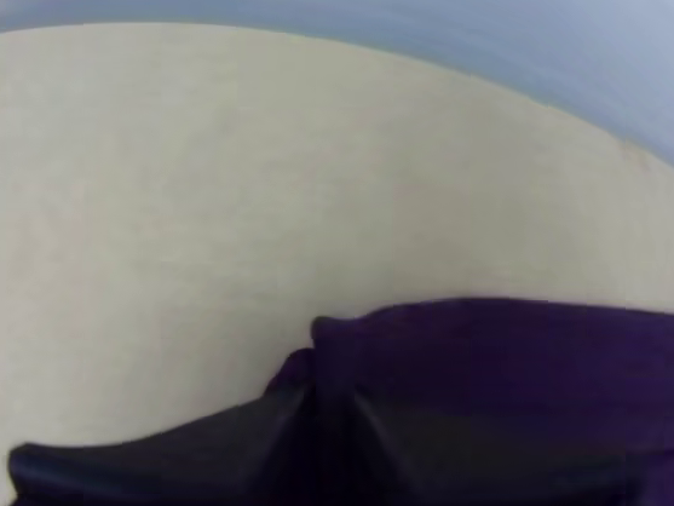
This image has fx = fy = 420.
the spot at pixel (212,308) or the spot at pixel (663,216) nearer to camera the spot at pixel (212,308)
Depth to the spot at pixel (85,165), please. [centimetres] 15.8 centimeters
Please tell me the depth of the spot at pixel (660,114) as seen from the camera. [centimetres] 36.7 centimeters
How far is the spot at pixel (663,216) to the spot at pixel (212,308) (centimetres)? 32.3 centimeters
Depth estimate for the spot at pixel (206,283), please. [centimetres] 15.6 centimeters
